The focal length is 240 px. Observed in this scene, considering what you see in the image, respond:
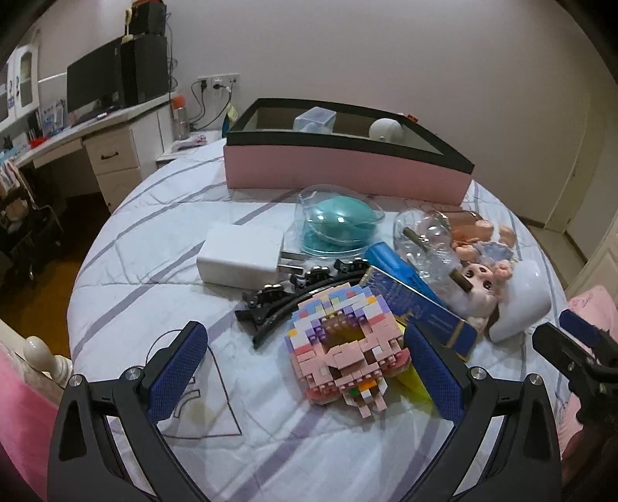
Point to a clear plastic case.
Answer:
(314, 120)

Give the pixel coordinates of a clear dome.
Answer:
[336,224]

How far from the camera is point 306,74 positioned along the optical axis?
3.277ft

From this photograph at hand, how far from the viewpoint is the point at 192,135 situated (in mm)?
1105

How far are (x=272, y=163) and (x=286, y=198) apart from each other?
37 millimetres

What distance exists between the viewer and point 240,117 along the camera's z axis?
0.239 metres

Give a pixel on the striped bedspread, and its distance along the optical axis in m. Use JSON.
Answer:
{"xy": [155, 294], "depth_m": 0.127}

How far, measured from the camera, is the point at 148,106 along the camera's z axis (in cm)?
73.4

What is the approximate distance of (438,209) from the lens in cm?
23.2

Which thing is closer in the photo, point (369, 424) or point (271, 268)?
point (369, 424)

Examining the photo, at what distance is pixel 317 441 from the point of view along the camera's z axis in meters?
0.081

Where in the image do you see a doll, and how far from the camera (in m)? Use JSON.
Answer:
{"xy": [483, 270], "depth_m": 0.125}

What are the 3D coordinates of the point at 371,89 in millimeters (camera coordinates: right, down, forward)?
(383, -919, 1060)

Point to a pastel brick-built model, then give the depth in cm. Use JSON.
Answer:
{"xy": [340, 348], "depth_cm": 9.2}

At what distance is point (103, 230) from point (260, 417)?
209mm

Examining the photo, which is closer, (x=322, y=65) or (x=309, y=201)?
(x=309, y=201)

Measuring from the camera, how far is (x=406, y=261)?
0.157 metres

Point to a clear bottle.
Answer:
(425, 239)

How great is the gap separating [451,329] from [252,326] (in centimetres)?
10.8

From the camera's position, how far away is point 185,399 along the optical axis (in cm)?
8.7

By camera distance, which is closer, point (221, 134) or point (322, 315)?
point (322, 315)

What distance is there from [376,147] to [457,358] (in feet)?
0.633

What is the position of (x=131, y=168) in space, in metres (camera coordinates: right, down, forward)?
(-0.729, -0.365, 0.774)
